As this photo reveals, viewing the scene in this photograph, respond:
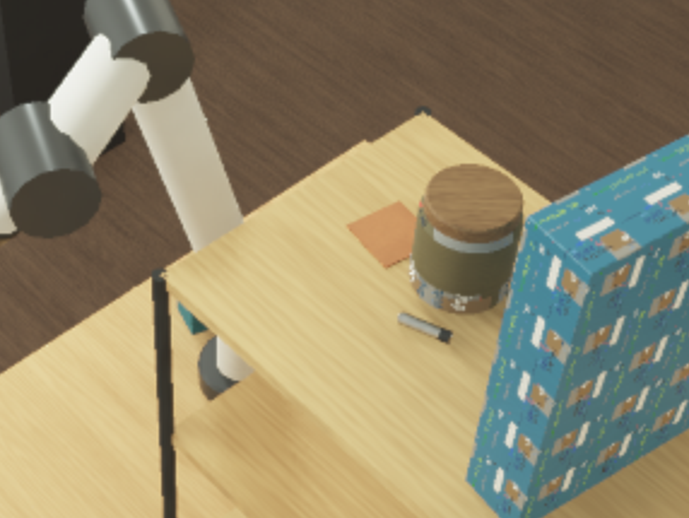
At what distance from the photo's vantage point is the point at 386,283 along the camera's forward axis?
3.900 feet

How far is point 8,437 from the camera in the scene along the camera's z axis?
5.231 feet

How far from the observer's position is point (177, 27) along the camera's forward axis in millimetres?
1232

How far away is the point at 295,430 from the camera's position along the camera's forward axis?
134.8 centimetres

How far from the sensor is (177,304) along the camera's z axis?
173.3 centimetres

